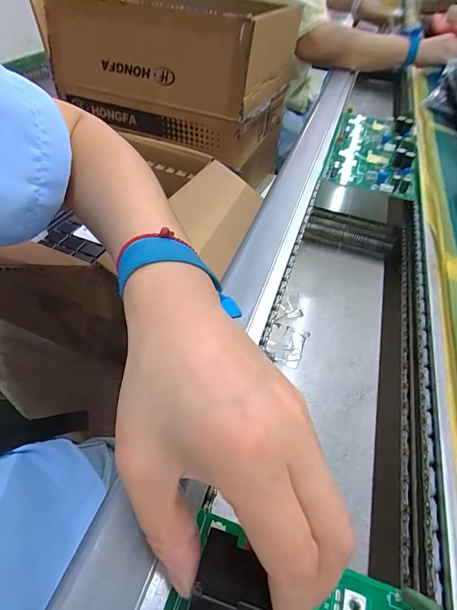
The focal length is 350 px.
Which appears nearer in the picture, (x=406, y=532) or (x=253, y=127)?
(x=406, y=532)

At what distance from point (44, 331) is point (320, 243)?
42.1 cm

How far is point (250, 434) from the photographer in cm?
11.5

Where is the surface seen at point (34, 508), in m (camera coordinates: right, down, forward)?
(-0.161, 0.168, 0.292)

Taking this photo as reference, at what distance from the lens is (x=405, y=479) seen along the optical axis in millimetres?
240

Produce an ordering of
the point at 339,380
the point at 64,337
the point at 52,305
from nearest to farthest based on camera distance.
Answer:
the point at 339,380 → the point at 52,305 → the point at 64,337

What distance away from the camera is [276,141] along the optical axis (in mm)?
864

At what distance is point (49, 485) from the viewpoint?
316 millimetres

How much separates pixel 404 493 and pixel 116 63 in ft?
2.443

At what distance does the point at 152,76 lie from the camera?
2.032 ft

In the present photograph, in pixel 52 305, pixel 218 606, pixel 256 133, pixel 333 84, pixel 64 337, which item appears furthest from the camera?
pixel 333 84

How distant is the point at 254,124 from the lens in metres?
0.659

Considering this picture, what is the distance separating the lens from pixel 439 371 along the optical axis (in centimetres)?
25.8

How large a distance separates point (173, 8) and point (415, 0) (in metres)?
2.381

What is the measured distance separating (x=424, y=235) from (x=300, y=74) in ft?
2.672

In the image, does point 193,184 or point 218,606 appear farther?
point 193,184

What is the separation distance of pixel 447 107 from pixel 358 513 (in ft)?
2.228

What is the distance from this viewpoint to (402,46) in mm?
787

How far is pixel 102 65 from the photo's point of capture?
642 millimetres

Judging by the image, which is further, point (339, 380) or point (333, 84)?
point (333, 84)

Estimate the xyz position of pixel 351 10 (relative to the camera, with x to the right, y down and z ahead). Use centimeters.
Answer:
(48.6, -116.4, 139.8)

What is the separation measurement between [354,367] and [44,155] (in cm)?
34.1

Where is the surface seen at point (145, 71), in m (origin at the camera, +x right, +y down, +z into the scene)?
(-0.144, -0.406, 0.616)
